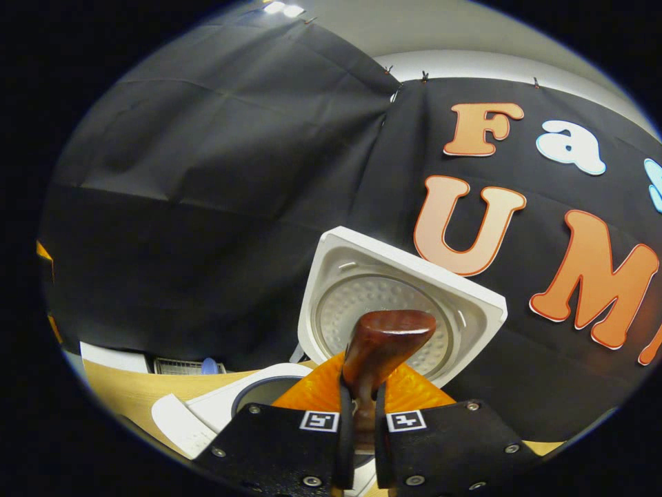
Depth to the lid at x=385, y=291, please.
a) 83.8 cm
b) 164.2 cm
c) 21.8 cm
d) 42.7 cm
c)
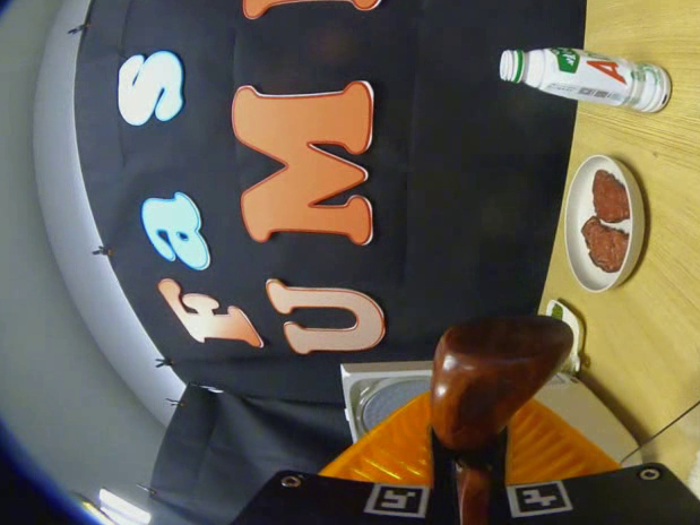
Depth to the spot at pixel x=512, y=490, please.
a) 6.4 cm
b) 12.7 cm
a)
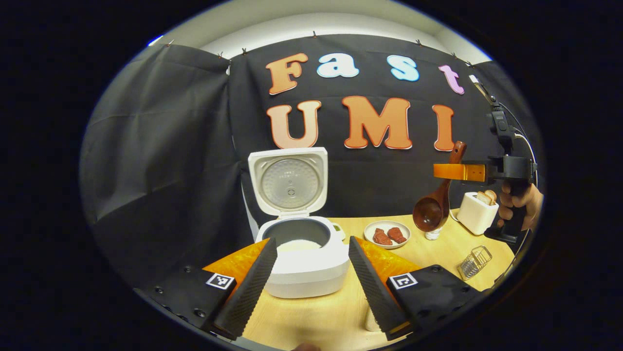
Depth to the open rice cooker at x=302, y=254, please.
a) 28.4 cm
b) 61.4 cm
a)
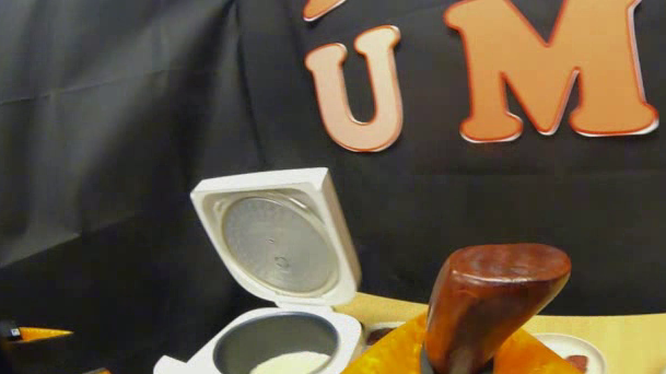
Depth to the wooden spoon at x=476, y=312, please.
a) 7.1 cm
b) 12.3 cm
a)
